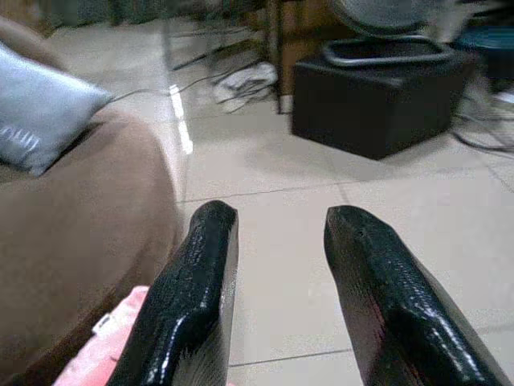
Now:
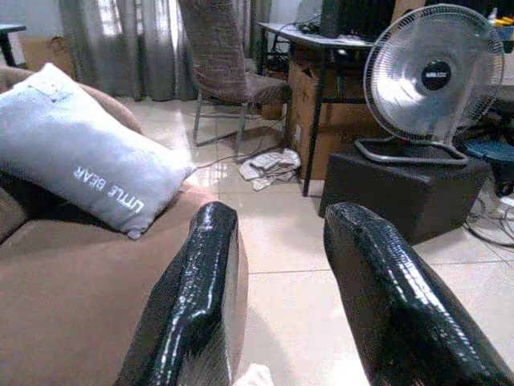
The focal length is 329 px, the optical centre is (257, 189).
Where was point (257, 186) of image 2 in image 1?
[230, 108]
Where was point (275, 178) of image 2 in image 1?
[250, 97]
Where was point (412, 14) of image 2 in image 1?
out of view
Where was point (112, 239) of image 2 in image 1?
[11, 178]
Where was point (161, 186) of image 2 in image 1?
[58, 119]
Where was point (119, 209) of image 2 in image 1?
[14, 147]
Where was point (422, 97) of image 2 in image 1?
out of view
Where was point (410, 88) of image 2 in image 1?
out of view
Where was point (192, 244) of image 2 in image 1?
on the gripper
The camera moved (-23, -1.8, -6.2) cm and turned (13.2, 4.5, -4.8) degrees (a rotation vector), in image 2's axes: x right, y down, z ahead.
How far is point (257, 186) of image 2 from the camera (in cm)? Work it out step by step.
Same point in image 1: (230, 108)
Lens distortion: small
Without the rotation = (230, 108) rotated by (-13.2, -4.5, 4.8) degrees = (209, 182)
Parallax in x = 209 - 257 = -48 px
Pixels from centre = 209 - 257 = -48 px
Depth = (focal length · move right - pixels from centre · move ahead) / parallax = (329 · (-23) - (-48) · (-6.2)) / (-48) = (-7567 - 297.6) / (-48) = -7864.6 / (-48) = 163.8 cm
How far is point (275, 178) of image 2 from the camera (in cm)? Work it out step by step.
Same point in image 1: (250, 97)
Lens distortion: small
Without the rotation = (250, 97) rotated by (-13.2, -4.5, 4.8) degrees = (229, 174)
Parallax in x = 229 - 275 = -46 px
Pixels from centre = 229 - 257 = -28 px
Depth = (focal length · move right - pixels from centre · move ahead) / parallax = (329 · (-23) - (-28) · (-6.2)) / (-46) = (-7567 - 173.6) / (-46) = -7740.6 / (-46) = 168.3 cm
